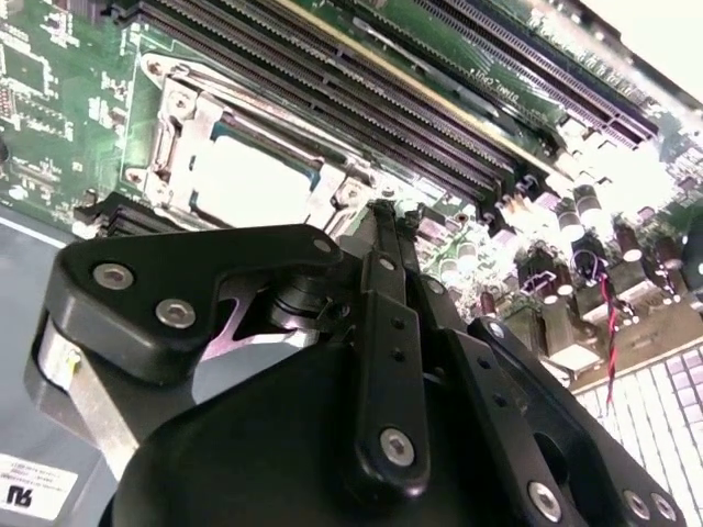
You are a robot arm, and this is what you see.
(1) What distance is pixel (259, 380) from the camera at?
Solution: Roughly 7.2 cm.
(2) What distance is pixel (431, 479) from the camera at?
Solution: Roughly 6.8 cm.
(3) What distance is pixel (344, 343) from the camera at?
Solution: Roughly 9.2 cm.
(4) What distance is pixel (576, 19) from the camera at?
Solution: Roughly 11.8 cm.
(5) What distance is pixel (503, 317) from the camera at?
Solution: Roughly 21.6 cm.
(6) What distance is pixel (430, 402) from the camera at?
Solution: Roughly 8.5 cm.
